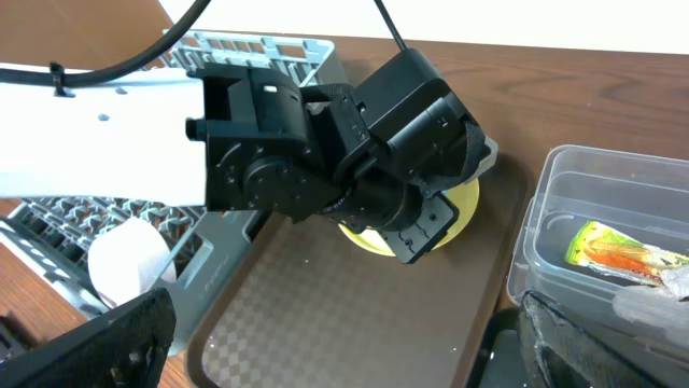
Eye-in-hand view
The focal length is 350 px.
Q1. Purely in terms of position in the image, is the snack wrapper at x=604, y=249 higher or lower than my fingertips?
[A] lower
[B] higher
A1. [B] higher

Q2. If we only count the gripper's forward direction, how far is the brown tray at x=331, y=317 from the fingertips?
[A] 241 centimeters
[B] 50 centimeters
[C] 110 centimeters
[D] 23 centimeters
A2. [D] 23 centimeters

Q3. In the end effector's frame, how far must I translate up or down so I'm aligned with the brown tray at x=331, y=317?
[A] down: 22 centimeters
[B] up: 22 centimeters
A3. [A] down: 22 centimeters

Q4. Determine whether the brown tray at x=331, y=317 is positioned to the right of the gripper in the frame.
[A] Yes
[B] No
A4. [B] No

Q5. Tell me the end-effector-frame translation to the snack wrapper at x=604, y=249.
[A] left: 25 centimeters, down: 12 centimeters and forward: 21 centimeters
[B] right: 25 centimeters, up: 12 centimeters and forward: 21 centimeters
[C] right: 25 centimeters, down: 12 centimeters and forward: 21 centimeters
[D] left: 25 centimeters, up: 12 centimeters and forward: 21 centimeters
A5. [C] right: 25 centimeters, down: 12 centimeters and forward: 21 centimeters

